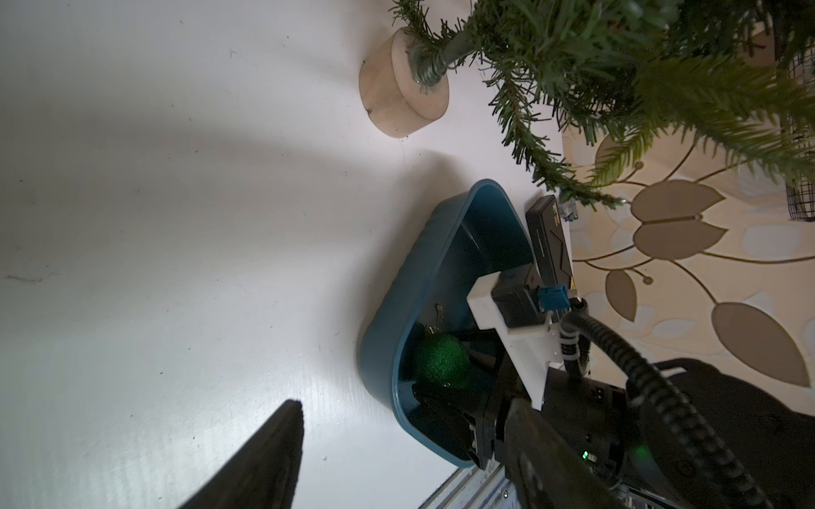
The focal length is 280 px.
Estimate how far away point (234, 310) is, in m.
0.190
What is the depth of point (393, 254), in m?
0.287
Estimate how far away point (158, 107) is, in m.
0.169
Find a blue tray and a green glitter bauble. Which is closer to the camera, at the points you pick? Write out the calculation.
Blue tray: pixel (471, 242), depth ≈ 37.8 cm
Green glitter bauble: pixel (442, 357), depth ≈ 27.0 cm
Compare the depths: 27.0 < 37.8
Answer: green glitter bauble
